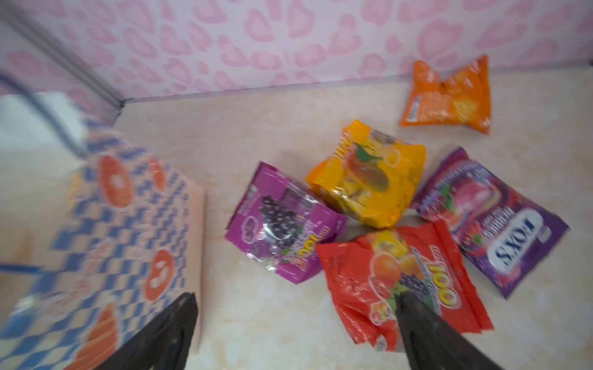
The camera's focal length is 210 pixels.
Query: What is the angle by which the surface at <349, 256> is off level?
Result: 19 deg
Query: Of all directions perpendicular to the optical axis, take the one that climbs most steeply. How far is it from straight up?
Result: 62 deg
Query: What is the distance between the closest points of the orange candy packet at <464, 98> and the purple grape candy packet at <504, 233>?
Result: 4.1 cm
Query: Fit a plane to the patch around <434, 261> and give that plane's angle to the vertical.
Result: 70 deg
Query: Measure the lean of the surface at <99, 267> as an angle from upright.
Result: 10 deg
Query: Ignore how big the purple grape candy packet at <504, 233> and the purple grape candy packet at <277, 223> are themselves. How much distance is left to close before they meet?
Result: 10.5 cm
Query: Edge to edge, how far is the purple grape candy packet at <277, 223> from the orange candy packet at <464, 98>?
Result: 20.6 cm
